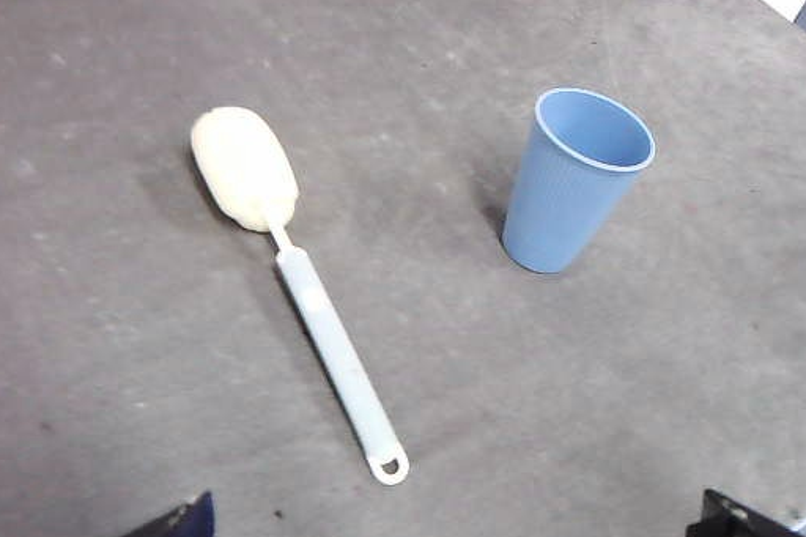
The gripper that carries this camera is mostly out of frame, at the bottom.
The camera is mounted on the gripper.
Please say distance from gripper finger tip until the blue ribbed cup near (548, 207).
Looks like 37.1 cm.

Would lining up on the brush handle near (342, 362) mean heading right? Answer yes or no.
No

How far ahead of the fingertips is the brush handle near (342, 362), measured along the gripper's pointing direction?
The brush handle near (342, 362) is 27.0 cm ahead.

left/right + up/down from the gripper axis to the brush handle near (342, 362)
You'd move 6.6 cm to the left and 6.6 cm down.

